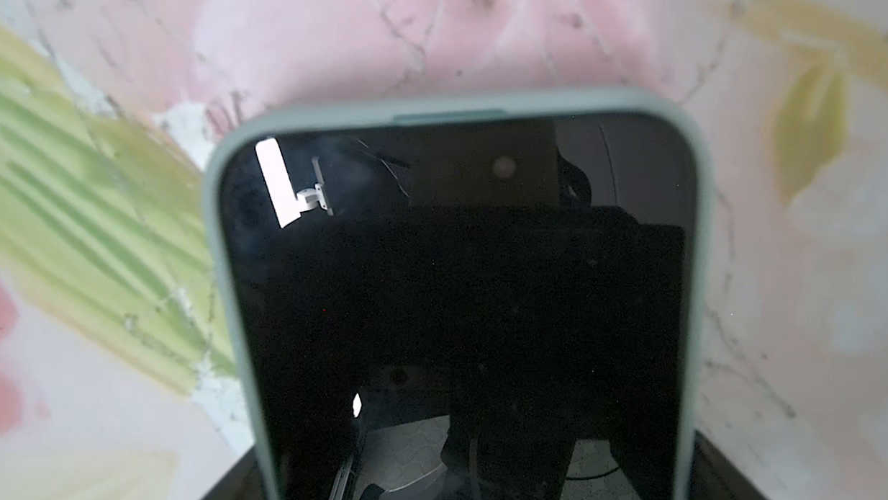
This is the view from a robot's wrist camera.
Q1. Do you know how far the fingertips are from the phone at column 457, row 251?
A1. 43 mm

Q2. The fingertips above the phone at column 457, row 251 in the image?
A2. no

